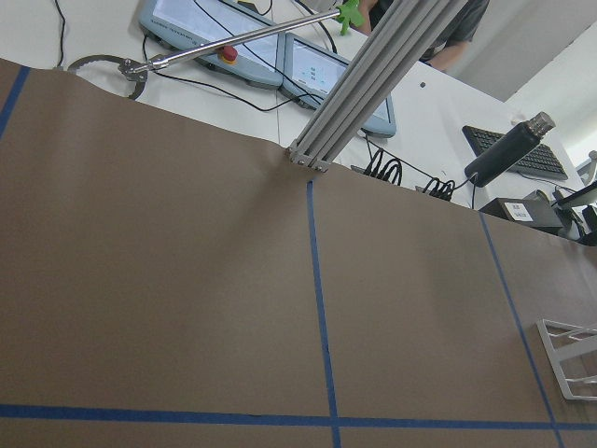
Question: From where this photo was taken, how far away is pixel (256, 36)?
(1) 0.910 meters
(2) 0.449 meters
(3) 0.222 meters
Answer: (1) 0.910 meters

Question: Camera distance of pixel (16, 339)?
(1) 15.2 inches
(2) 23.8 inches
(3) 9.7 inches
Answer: (1) 15.2 inches

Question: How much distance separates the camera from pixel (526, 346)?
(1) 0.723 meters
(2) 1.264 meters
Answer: (1) 0.723 meters

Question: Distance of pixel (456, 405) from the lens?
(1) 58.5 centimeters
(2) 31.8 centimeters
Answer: (1) 58.5 centimeters

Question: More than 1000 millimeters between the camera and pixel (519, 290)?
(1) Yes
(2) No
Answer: (2) No

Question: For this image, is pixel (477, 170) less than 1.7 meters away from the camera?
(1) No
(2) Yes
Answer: (2) Yes

